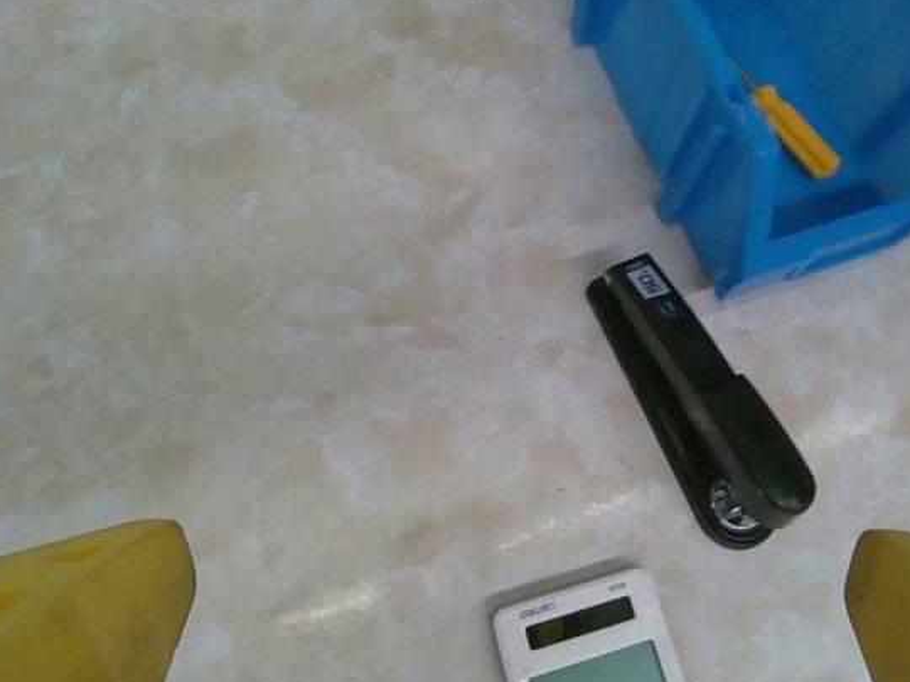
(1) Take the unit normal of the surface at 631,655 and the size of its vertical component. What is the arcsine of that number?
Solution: 89°
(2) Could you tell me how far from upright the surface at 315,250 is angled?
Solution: 90°
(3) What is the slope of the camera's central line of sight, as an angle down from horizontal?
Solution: 73°
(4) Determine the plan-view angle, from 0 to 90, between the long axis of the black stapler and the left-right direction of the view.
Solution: 68°
